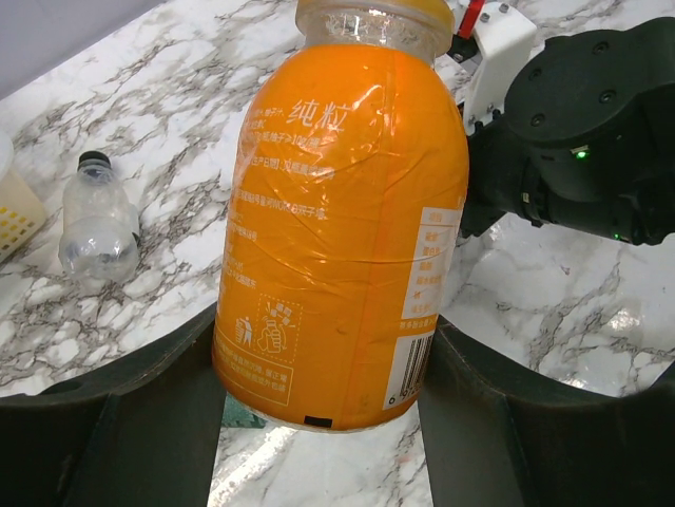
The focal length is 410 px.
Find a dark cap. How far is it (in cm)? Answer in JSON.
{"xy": [94, 155], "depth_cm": 42.9}
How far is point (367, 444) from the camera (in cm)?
33.3
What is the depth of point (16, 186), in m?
0.370
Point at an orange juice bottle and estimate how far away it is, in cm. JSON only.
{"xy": [343, 211], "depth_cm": 8.9}
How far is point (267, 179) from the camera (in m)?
0.093
